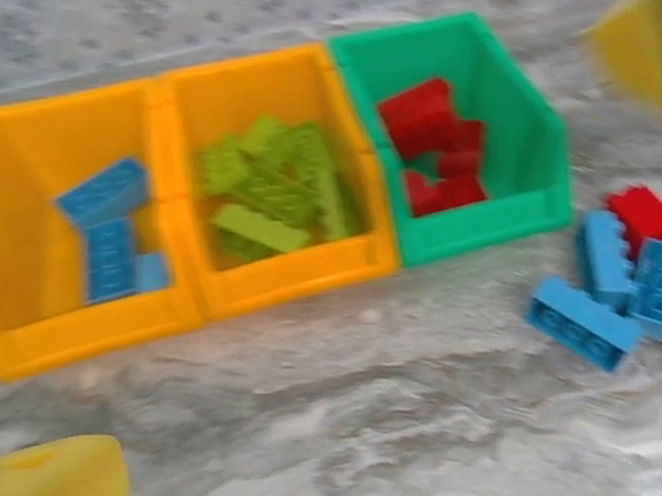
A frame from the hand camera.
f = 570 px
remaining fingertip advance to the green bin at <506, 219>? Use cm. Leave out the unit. 27.2
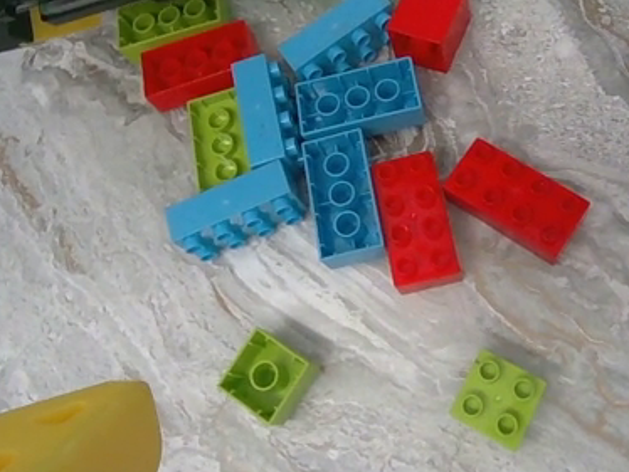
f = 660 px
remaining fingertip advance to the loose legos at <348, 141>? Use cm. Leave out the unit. 24.1
